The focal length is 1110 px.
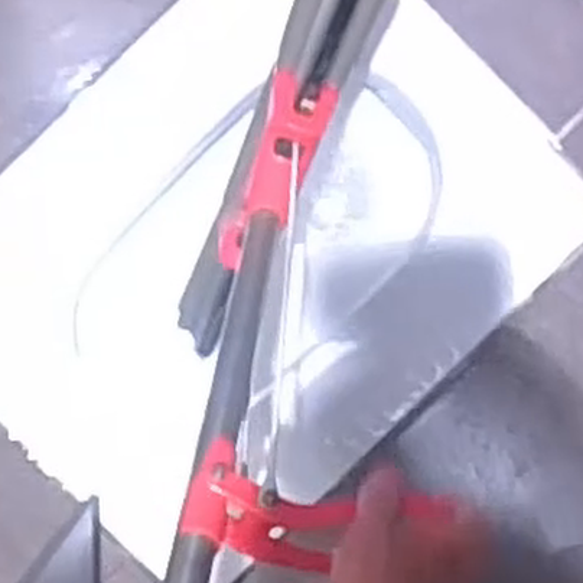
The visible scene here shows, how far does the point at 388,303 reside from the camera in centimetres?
103.7

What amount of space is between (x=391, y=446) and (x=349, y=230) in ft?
0.780

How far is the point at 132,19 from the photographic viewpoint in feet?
3.455

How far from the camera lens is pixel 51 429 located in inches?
42.48

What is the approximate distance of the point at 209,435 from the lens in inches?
23.41

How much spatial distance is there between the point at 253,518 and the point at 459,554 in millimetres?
108

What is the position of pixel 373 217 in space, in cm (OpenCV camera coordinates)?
(8.5, -7.7, 114.7)

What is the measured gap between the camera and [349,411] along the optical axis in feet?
3.372

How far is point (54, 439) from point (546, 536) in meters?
0.481

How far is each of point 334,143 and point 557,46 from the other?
0.258 metres

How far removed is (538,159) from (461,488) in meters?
0.319

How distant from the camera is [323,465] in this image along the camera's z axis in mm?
1018

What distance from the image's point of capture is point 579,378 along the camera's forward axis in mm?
1038

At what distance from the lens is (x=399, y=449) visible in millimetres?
1047

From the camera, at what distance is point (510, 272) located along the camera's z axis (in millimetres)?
1036

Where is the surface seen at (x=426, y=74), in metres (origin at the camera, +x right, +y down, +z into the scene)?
(0.125, -0.201, 1.027)

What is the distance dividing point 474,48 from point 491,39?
0.059 feet

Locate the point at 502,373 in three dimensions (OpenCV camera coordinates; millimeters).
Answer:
(201, 78, 1047)
